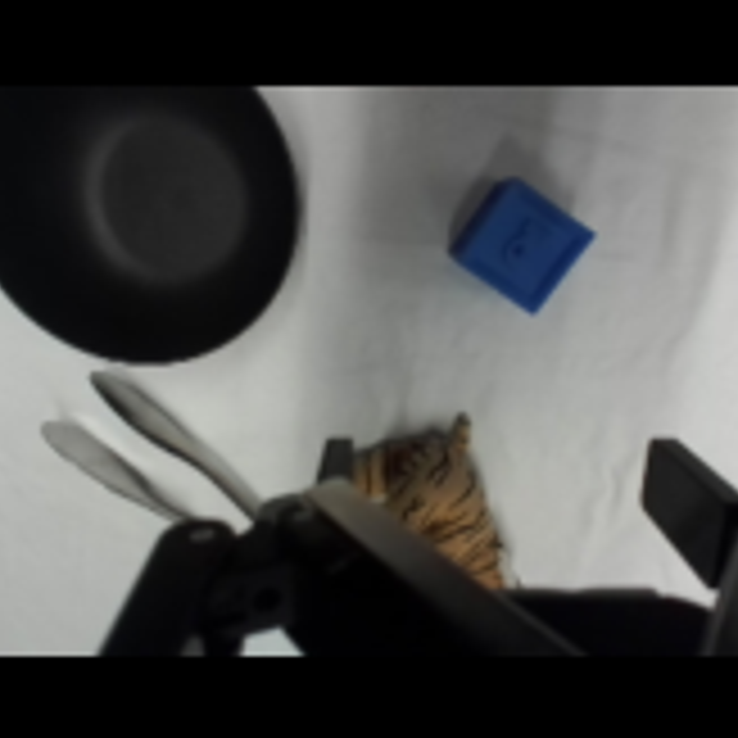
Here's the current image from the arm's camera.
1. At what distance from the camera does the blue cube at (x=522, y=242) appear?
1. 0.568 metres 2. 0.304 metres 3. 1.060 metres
2.
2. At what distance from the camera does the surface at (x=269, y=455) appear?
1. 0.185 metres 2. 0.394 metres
2.
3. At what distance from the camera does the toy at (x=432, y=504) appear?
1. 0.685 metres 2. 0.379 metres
2.
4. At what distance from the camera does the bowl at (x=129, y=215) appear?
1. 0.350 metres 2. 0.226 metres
1.
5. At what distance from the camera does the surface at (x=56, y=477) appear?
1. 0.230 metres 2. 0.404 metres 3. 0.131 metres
2.
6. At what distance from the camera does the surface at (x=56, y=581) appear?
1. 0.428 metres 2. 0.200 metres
1.
